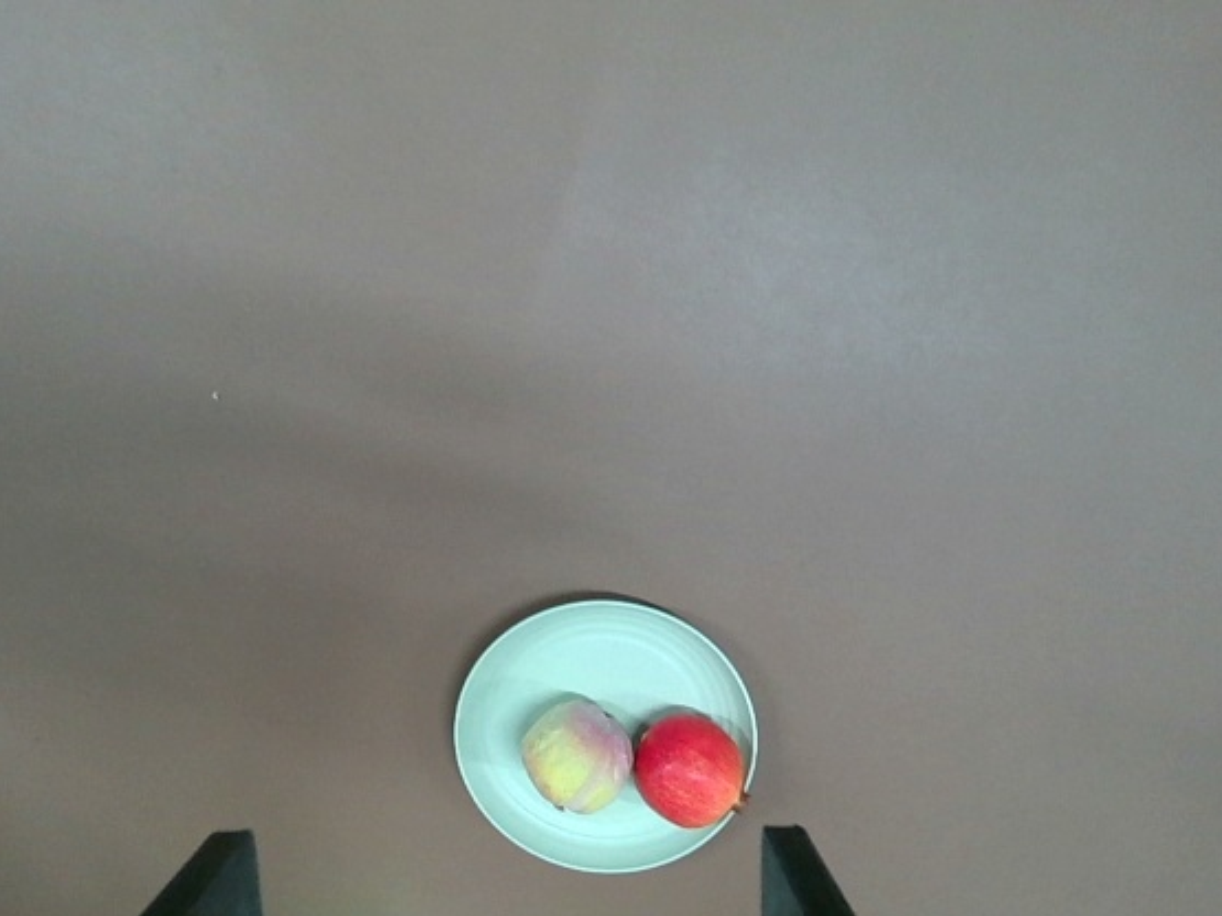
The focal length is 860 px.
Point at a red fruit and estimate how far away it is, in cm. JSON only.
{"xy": [685, 754], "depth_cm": 58.6}
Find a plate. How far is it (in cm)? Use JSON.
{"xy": [628, 655], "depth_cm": 63.2}
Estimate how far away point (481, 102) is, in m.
0.544
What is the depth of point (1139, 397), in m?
0.556
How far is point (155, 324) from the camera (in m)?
0.602
